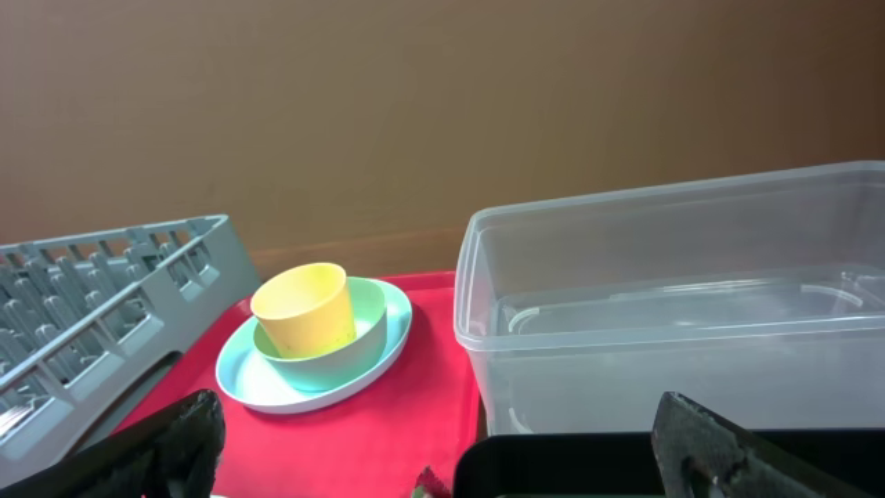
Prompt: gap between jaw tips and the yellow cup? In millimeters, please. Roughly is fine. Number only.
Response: 272

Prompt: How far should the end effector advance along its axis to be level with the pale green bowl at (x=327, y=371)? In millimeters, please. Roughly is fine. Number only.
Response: 202

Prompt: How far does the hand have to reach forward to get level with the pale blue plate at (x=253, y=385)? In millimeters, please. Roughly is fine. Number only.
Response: 234

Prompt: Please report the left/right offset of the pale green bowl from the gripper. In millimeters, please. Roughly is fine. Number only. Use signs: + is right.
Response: -87

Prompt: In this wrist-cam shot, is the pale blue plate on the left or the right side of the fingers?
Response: left

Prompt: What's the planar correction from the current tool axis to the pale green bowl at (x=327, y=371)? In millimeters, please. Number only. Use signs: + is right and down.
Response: -87, 159

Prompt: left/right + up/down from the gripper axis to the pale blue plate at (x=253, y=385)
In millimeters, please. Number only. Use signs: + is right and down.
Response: -164, 202

